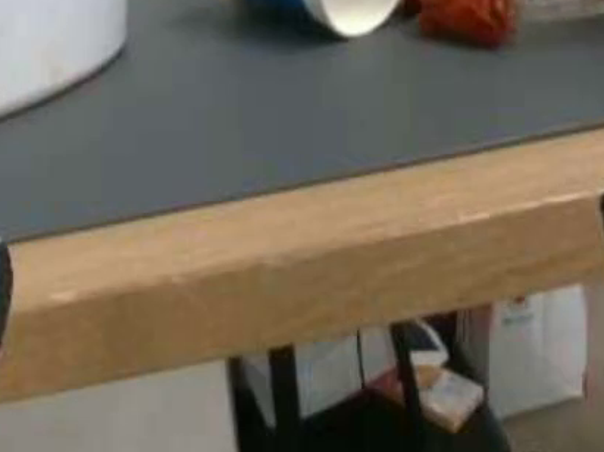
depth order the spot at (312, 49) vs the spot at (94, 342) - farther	the spot at (312, 49)
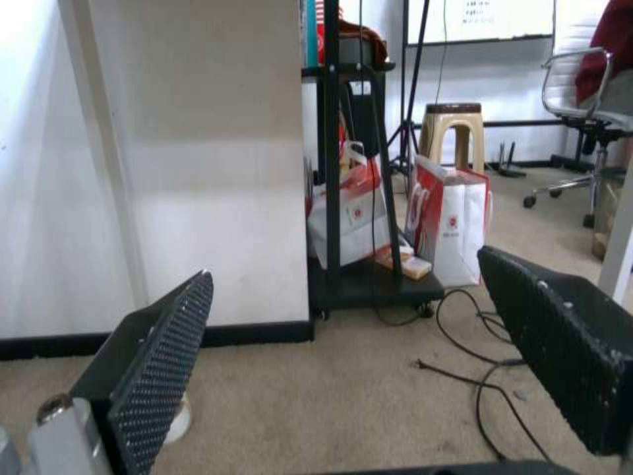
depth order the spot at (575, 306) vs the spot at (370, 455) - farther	the spot at (370, 455)
